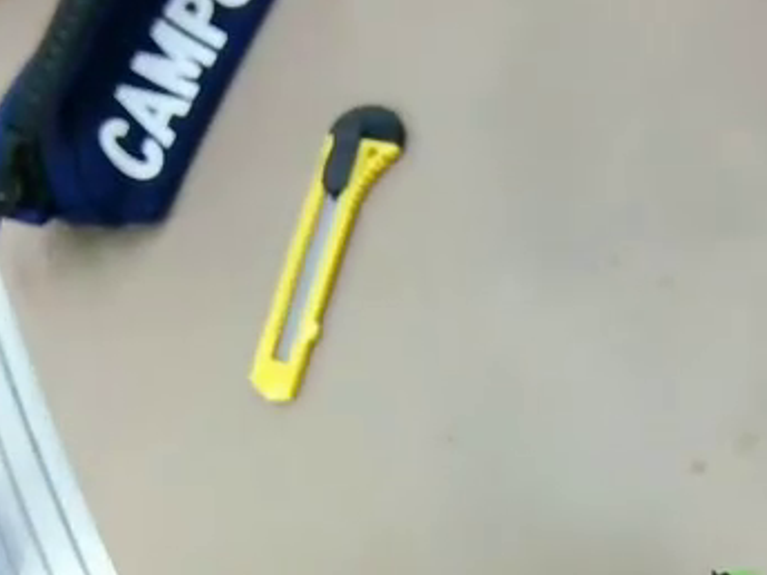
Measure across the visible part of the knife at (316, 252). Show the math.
Real size ~ 14.6 cm
Endpoints: (256, 390), (380, 107)
Apparent size = sqrt((380 - 256)**2 + (390 - 107)**2) = 309 px
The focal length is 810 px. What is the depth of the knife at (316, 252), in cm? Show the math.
Distance from the camera = focal length * real size / apparent size = 810 * 14.6 / 309 = 38.3 cm
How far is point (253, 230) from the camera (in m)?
0.383
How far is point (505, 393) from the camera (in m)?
0.350
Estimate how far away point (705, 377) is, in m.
0.336
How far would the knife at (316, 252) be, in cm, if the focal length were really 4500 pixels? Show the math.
Distance from the camera = focal length * real size / apparent size = 4500 * 14.6 / 309 = 212.6 cm
